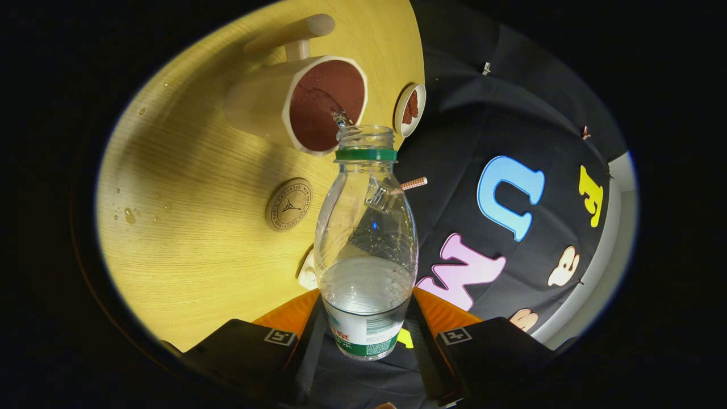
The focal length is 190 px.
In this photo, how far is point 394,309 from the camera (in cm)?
9.6

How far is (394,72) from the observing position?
0.321 metres

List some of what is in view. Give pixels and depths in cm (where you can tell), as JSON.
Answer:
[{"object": "small white dish", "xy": [410, 109], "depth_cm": 47.7}, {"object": "clear plastic bottle", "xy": [366, 238]}, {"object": "beige cup", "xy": [318, 105]}, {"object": "round wooden coaster", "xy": [288, 204], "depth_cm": 26.3}, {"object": "round wooden table", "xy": [187, 227]}]

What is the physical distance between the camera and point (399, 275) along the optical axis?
9.2cm

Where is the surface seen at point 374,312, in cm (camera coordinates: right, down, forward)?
(0.3, 6.6, 9.2)

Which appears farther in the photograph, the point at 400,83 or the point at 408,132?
the point at 408,132

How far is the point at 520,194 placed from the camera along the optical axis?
0.547m

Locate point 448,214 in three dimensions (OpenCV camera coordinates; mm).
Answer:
(285, 10, 625)

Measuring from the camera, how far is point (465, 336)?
0.197ft

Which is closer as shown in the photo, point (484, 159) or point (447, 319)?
point (447, 319)

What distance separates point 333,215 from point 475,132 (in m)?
0.785

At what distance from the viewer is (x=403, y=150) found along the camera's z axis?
68.5 centimetres

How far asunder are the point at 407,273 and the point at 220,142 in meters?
0.206

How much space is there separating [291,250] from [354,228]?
27.6 centimetres

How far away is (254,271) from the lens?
24.7cm

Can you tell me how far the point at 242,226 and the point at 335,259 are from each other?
18.2cm

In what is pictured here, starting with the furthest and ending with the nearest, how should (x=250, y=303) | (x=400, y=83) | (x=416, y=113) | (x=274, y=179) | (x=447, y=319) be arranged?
(x=416, y=113)
(x=400, y=83)
(x=250, y=303)
(x=274, y=179)
(x=447, y=319)

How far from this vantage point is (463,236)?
60.6 cm
